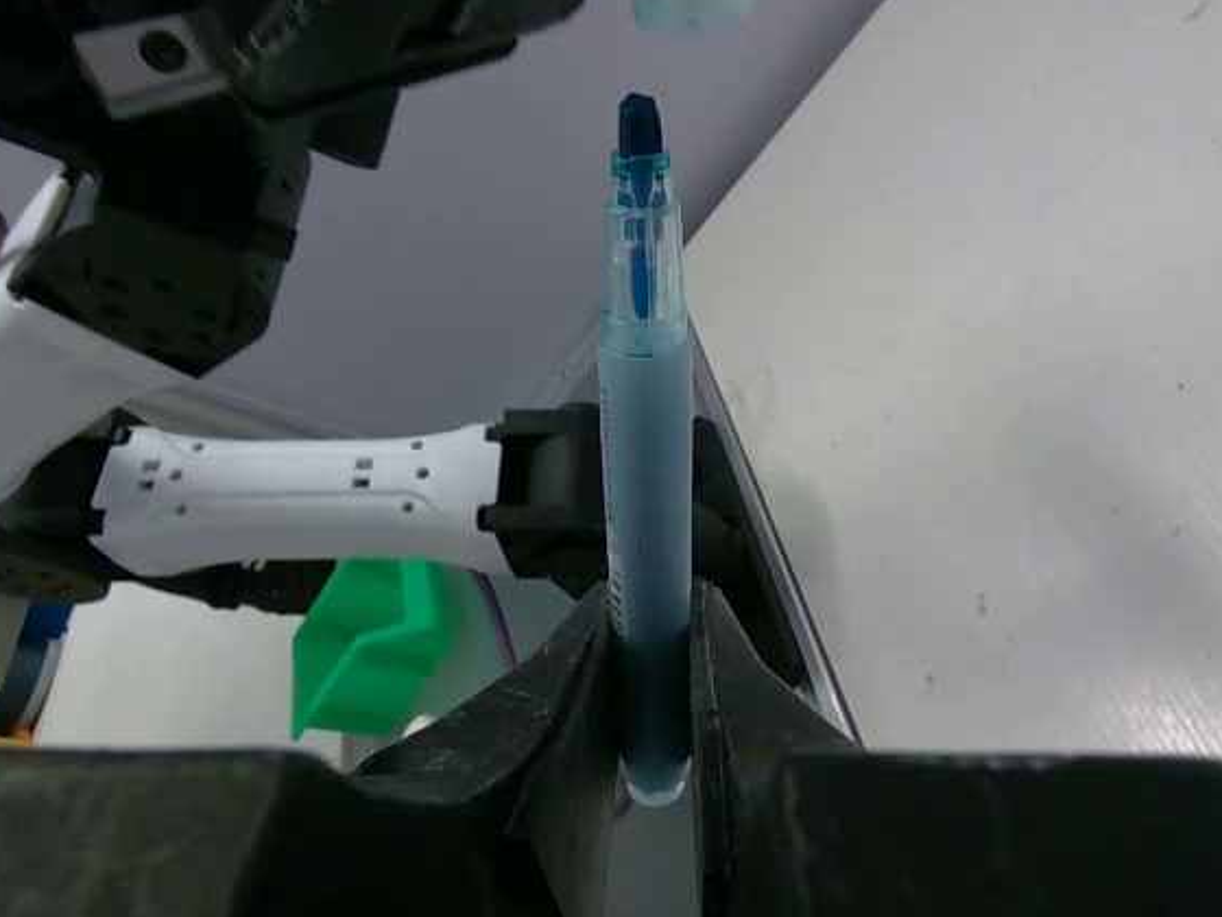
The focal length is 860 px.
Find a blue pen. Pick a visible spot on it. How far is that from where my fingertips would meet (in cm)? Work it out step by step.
Where the fingertips would meet: at (657, 604), depth ≈ 14.9 cm
Blue pen: at (642, 350), depth ≈ 9.4 cm
Ahead = object depth - fingertip depth = 9.4 - 14.9 = -5.5 cm
Right of the fingertips ≈ 0.0 cm
Down from the fingertips ≈ -3.5 cm
Total distance = √(ahead² + right² + down²) = √((-5.5)² + 0.0² + (-3.5)²) = 6.5 cm
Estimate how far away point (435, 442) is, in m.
0.42
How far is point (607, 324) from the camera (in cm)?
9.3
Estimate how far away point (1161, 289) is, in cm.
35.3
